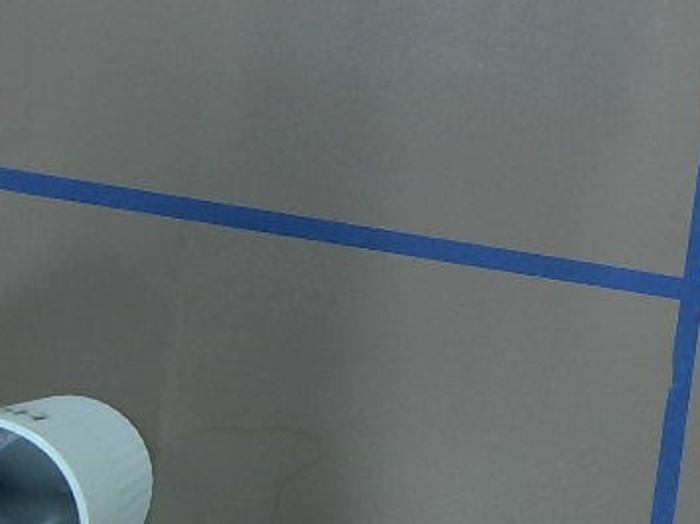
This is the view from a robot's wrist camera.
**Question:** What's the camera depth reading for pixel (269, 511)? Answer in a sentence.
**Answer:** Pixel (269, 511) sits 0.410m from the camera.

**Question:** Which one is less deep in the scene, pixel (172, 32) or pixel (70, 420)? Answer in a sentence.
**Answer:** In this photo, of pixel (172, 32) and pixel (70, 420), the one closer to the camera is pixel (70, 420).

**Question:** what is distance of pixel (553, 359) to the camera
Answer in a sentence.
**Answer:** Looking through the camera, pixel (553, 359) is about 0.406m away.

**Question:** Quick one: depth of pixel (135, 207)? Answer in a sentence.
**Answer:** Relative to the camera, pixel (135, 207) sits at a depth of 0.418m.

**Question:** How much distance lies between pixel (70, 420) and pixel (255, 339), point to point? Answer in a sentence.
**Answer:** The distance from pixel (70, 420) to pixel (255, 339) is 0.087m.

